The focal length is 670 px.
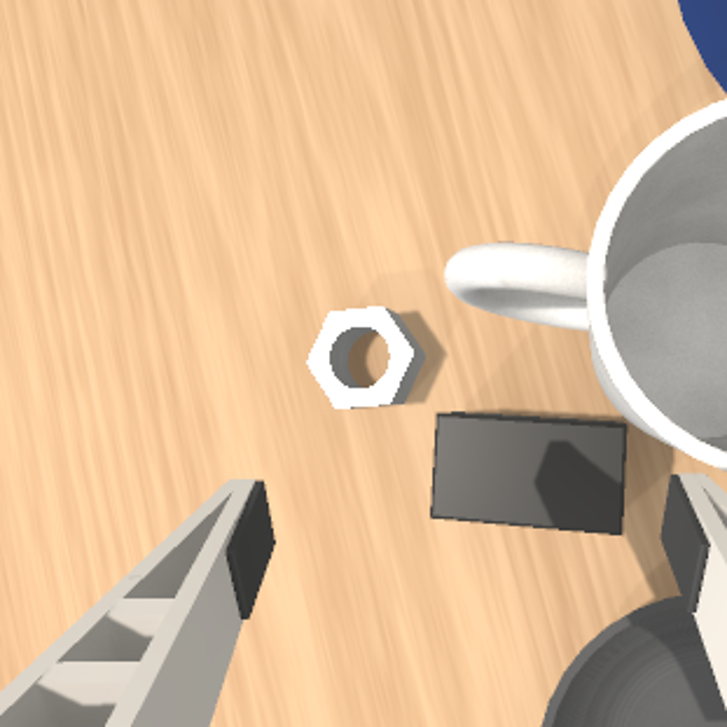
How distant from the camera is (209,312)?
10.33 inches

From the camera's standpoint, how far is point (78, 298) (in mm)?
282

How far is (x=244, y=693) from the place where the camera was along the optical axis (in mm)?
248

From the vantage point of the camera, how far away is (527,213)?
0.224 meters

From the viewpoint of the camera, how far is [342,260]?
246mm
